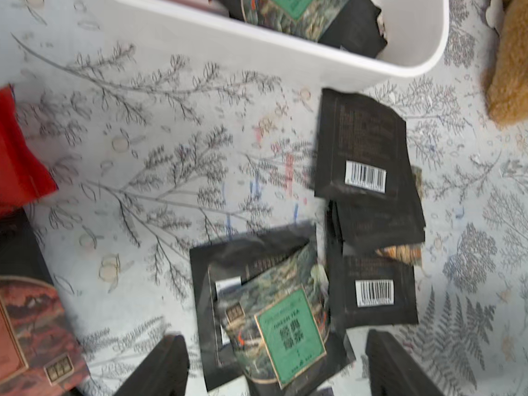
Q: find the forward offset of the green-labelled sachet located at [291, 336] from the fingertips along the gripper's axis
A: roughly 0.076 meters
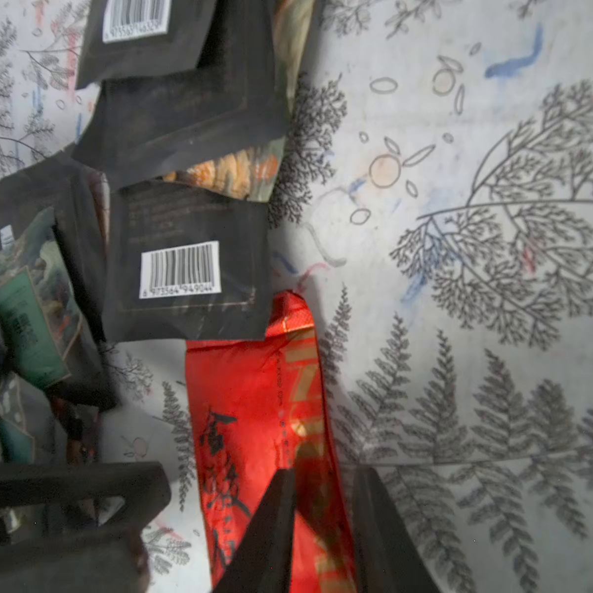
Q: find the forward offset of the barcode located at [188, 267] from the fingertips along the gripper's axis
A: roughly 0.044 meters
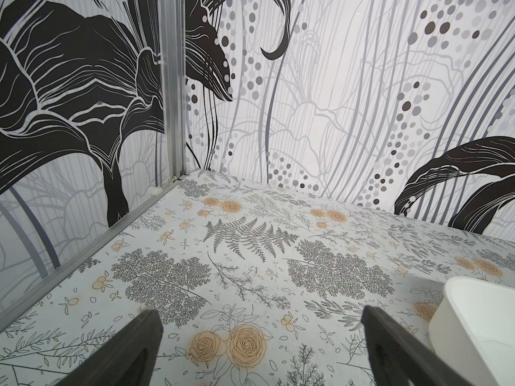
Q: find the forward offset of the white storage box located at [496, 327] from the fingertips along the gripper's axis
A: roughly 0.098 meters
